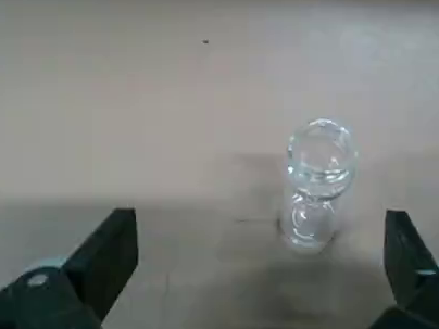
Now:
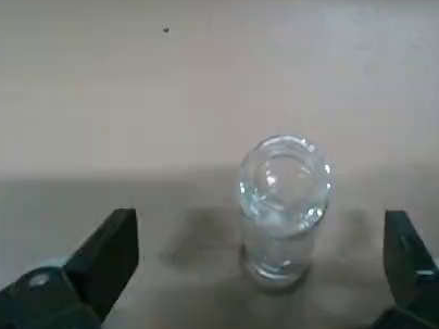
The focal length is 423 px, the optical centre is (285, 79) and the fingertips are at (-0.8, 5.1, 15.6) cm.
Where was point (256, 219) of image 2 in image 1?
[298, 182]
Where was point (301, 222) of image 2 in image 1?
[334, 185]
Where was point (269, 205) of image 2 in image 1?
[310, 169]
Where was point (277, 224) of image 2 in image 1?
[315, 186]
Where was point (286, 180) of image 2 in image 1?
[321, 152]
